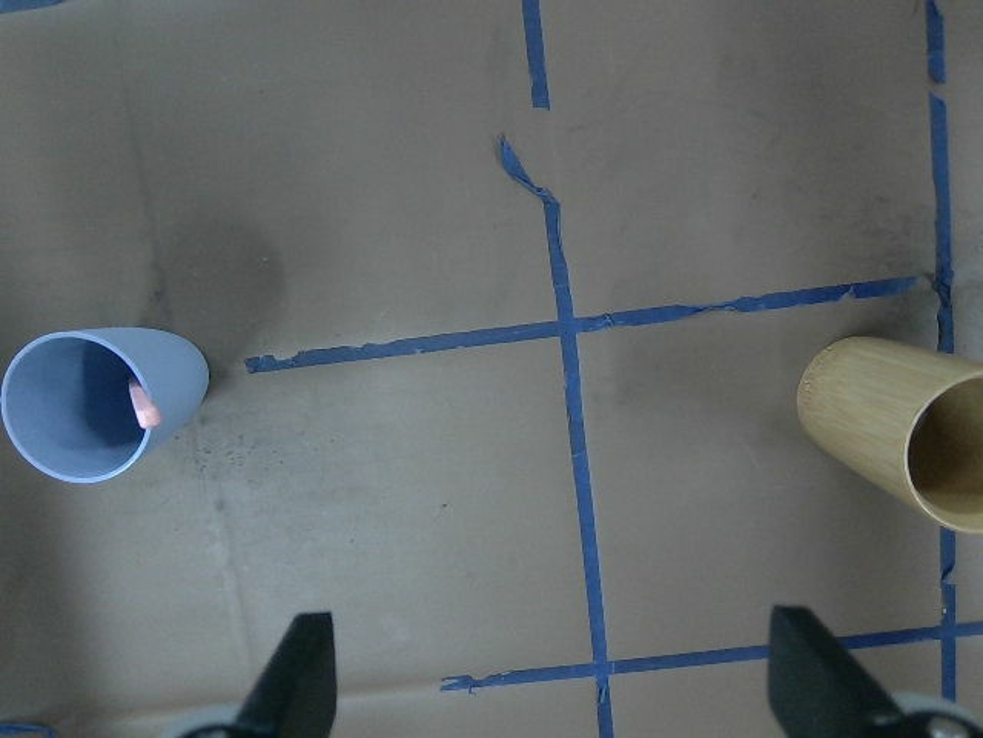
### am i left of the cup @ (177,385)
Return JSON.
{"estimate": false}

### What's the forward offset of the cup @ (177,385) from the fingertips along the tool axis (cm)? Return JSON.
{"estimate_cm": 24.0}

